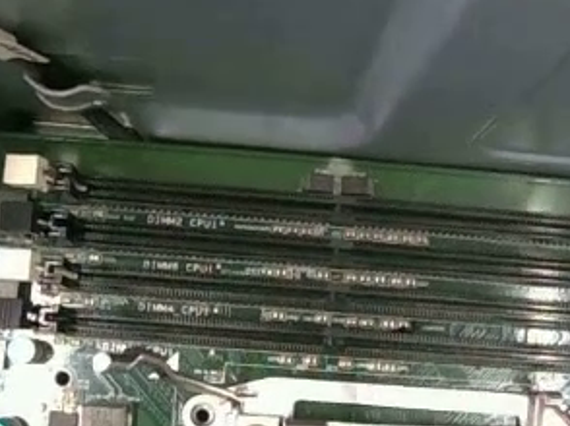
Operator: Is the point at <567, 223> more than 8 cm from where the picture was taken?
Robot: yes
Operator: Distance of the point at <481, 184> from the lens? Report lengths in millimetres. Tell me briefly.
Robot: The depth of the point at <481, 184> is 185 mm.
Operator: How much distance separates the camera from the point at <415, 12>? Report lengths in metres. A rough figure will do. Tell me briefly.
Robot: Looking through the camera, the point at <415, 12> is about 0.12 m away.
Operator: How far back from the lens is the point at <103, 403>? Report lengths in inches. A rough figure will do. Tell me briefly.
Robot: The camera sees the point at <103, 403> at a depth of 7 in.
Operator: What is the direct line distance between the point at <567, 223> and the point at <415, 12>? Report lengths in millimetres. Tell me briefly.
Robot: Straight-line distance, the point at <567, 223> to the point at <415, 12>: 85 mm.
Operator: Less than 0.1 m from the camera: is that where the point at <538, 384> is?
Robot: no
